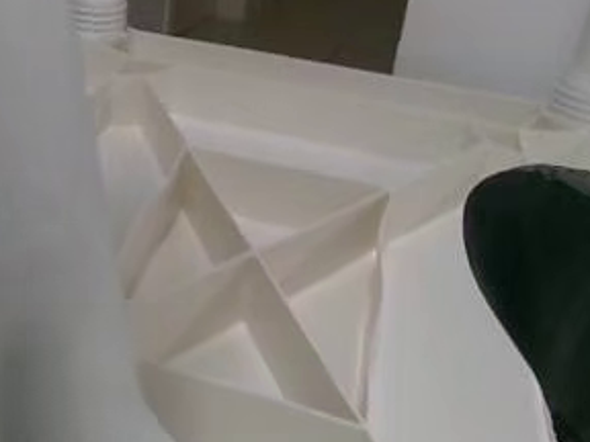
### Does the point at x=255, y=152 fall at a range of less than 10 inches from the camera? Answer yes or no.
No.

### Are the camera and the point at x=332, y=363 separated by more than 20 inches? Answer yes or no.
No.

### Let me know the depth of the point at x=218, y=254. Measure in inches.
Approximately 13.9 inches.

